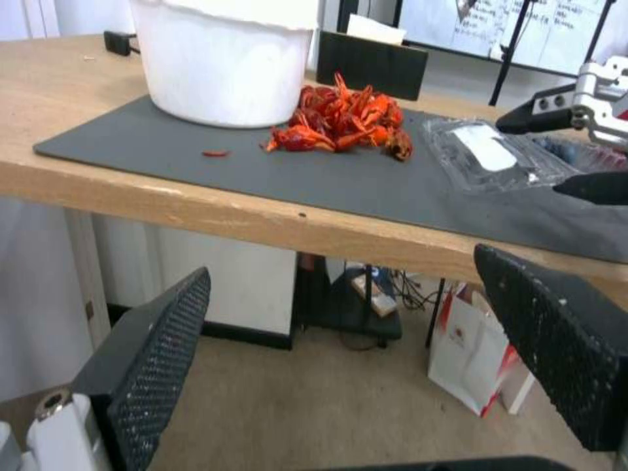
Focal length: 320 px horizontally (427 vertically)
Q: The surface at [342, 114] and the surface at [412, 431]: which one is nearer to the camera?
A: the surface at [342, 114]
Q: Calculate the distance from the surface at [82, 442] to the surface at [412, 431]. [centimeters] No need to be exact.
A: ~112 centimetres
Q: Compute the depth of the surface at [545, 314] in camera coordinates. [centimeters] No need to be exact.
A: ~8 centimetres
Q: How far away from the viewer does the surface at [82, 442] sit, in centimeters? No need to be exact.
A: ~6 centimetres
Q: I want to know how far the surface at [313, 426] is from the camera. [centimeters] No need to be exact.
A: ~99 centimetres
Q: In this picture, how far from the camera is the surface at [280, 411], in centimeters? No need to be exact.
A: ~101 centimetres
